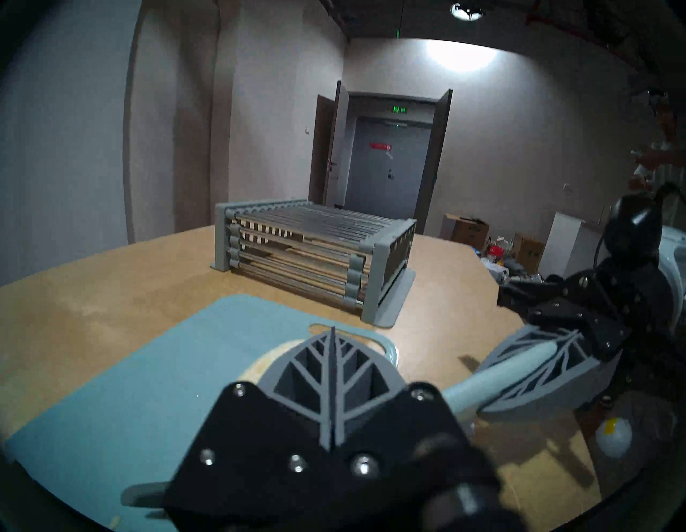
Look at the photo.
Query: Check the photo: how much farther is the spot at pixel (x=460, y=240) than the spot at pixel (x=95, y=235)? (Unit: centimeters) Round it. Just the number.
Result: 214
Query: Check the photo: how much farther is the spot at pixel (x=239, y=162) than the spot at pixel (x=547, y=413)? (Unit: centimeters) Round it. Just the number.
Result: 183
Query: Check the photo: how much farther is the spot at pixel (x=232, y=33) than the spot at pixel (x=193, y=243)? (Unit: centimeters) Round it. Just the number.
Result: 110
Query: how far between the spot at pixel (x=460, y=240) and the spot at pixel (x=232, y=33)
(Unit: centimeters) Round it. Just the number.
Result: 310
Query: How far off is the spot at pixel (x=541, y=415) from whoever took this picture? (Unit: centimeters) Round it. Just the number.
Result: 9
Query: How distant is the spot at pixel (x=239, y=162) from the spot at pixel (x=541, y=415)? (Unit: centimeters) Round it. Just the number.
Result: 217
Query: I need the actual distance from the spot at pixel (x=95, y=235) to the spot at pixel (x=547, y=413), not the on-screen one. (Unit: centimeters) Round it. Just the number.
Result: 157
